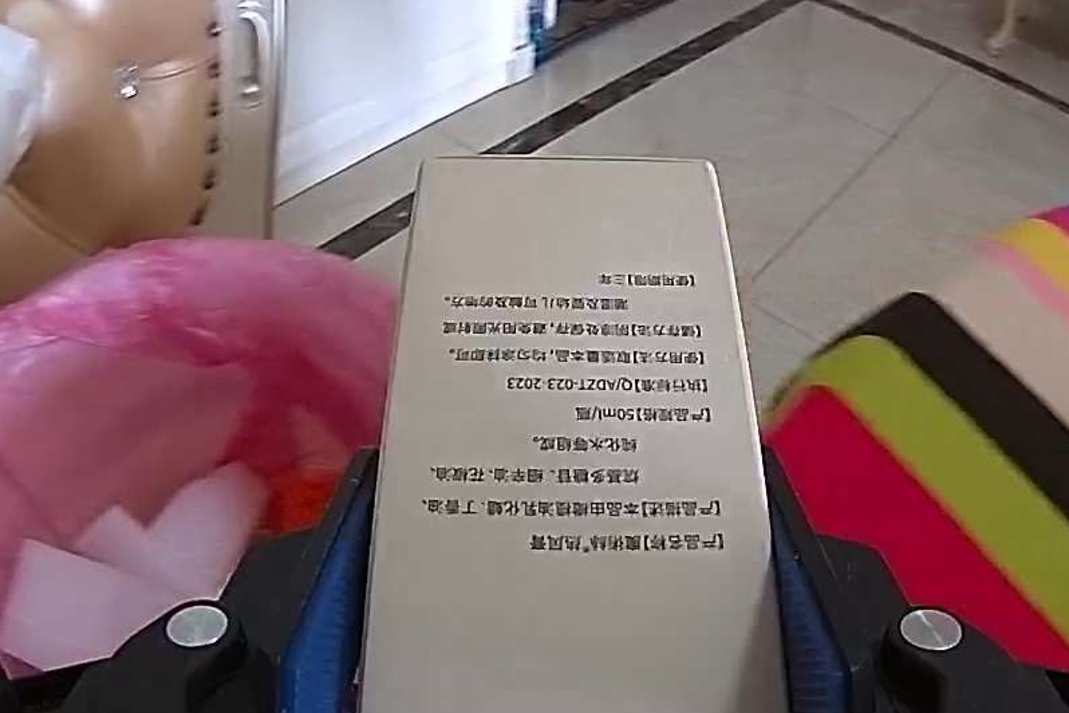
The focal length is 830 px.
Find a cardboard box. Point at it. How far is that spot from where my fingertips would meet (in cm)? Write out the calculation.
Where the fingertips would meet: at (572, 496), depth ≈ 12.9 cm
Cardboard box: at (569, 595), depth ≈ 9.3 cm
Ahead = object depth - fingertip depth = 9.3 - 12.9 = -3.6 cm
Right of the fingertips ≈ -0.1 cm
Down from the fingertips ≈ 0.2 cm
Total distance = sqrt(ahead^2 + right^2 + down^2) = sqrt((-3.6)^2 + (-0.1)^2 + 0.2^2) = 3.6 cm
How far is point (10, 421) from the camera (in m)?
0.286
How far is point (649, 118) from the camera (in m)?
1.974
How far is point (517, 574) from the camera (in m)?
0.094
